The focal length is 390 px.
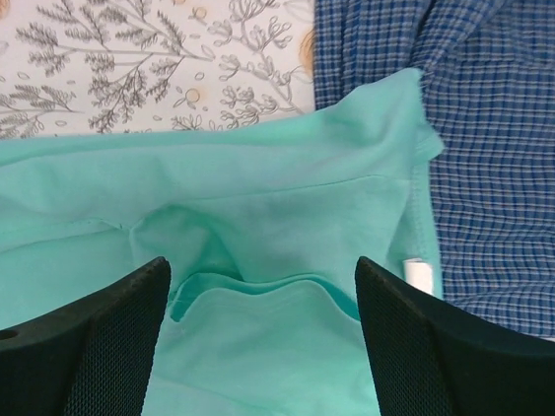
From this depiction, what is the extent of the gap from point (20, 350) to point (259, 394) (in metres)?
0.24

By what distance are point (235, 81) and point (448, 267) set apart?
7.36 inches

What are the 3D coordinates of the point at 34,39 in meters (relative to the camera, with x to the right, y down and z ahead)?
(-0.155, -0.107, 0.241)

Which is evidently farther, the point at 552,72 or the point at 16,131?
the point at 552,72

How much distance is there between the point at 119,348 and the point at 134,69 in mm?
205

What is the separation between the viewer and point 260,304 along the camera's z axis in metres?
0.24

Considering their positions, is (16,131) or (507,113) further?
(507,113)

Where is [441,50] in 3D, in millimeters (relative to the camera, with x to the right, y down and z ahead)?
(98, -95, 237)

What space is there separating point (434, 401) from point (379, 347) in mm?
39

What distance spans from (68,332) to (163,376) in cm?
20.6

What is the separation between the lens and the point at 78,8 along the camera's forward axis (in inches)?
9.63

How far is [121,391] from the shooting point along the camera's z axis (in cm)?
9.9

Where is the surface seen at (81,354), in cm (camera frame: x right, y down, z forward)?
(-4.1, 3.0, 7.7)

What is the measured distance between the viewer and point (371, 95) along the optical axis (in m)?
0.21

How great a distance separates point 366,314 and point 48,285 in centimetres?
21.0

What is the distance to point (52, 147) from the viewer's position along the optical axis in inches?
9.30

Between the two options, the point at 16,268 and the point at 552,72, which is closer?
the point at 16,268

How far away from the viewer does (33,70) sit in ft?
0.79

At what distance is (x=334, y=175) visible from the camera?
0.21 metres

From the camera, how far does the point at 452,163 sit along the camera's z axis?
10.51 inches

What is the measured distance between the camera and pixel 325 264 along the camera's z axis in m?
0.23
